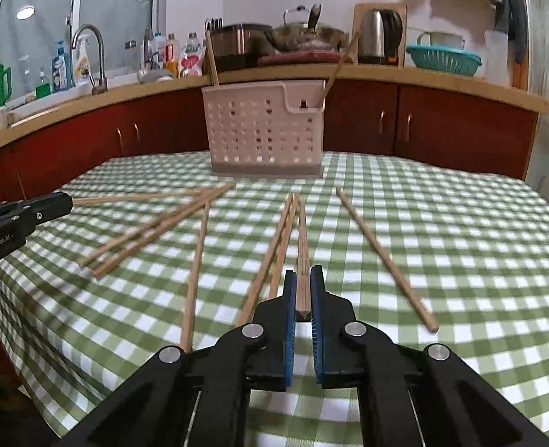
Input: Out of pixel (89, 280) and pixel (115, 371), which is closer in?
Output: pixel (115, 371)
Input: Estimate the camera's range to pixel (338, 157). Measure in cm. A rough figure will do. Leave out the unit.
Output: 49
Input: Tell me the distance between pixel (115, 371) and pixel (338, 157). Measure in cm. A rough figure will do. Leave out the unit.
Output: 48
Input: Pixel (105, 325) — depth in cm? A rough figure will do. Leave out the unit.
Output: 18
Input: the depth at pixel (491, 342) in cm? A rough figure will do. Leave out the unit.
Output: 13
